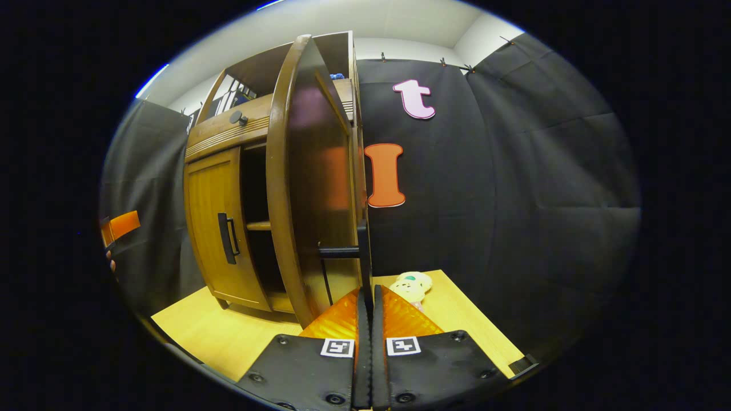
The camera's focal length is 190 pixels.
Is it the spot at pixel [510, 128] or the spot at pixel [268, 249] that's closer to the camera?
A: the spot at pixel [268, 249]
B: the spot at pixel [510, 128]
A
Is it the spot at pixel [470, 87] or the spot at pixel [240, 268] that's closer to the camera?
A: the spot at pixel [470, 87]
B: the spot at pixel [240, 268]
B
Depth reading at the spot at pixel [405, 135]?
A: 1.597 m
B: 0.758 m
B
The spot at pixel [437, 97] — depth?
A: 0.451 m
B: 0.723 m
B
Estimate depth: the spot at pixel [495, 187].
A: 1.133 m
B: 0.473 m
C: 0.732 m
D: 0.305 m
C
